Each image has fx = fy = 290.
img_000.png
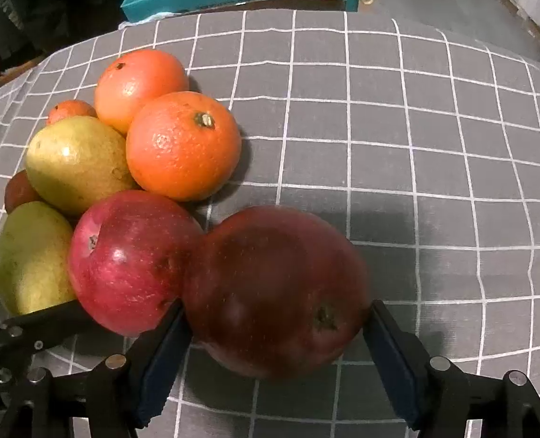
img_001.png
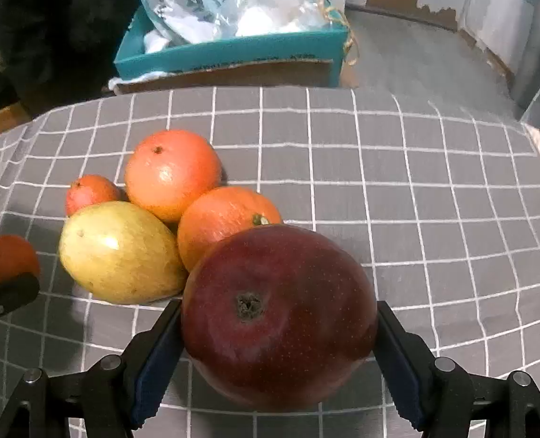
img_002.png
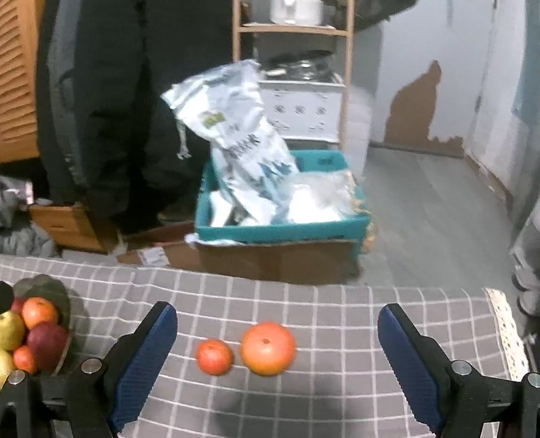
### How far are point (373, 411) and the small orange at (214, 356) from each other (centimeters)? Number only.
20.4

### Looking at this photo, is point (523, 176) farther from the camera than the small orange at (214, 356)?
Yes.

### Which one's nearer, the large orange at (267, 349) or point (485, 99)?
large orange at (267, 349)

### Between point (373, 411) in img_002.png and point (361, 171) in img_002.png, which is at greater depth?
point (361, 171) in img_002.png

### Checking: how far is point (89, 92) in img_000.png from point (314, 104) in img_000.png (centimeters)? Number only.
20.2

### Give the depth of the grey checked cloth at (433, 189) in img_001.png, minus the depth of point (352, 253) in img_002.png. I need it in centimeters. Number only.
-40.6

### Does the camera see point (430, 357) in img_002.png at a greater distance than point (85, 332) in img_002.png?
No.

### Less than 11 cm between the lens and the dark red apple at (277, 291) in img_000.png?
Yes.

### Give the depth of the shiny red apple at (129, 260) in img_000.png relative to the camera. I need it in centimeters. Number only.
10.3

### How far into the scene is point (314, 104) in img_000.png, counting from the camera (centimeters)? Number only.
18.3

